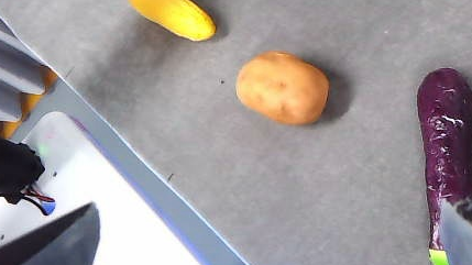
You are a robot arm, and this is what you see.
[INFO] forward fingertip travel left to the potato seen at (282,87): 0.296 metres
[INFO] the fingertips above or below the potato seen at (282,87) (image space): below
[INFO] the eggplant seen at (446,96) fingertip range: 0.288 metres
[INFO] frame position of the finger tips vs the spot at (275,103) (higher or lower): lower
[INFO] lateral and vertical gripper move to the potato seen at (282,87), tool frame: 0.005 metres to the right / 0.057 metres down
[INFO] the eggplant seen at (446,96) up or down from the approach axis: down
